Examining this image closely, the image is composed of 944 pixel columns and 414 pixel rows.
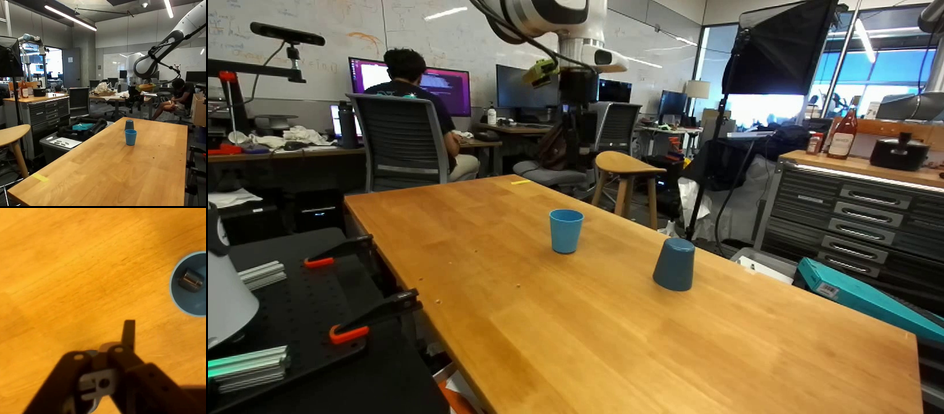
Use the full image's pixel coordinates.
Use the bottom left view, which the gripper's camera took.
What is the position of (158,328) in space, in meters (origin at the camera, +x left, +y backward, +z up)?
(-0.091, -0.388, -0.030)

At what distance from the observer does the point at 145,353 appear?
41.2 cm

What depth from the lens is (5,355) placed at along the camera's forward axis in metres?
0.49

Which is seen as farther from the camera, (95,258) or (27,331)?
(27,331)

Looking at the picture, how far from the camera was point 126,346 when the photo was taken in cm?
12.5

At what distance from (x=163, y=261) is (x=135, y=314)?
0.318ft

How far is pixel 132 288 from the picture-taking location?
374 millimetres

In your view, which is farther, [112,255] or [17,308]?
[17,308]

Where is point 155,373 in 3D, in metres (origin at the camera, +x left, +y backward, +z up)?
(-0.020, -0.093, -0.024)

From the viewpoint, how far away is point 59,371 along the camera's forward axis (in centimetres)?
10.7

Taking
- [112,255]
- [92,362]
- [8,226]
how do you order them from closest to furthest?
1. [92,362]
2. [112,255]
3. [8,226]

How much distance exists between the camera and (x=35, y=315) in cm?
43.6

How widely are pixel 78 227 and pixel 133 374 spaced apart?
306mm

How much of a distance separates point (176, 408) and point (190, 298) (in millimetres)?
264

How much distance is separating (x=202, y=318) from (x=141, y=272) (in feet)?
0.39

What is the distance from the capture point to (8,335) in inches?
18.33

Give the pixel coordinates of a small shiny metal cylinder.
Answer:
[191, 280]

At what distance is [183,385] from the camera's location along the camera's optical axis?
41.7cm
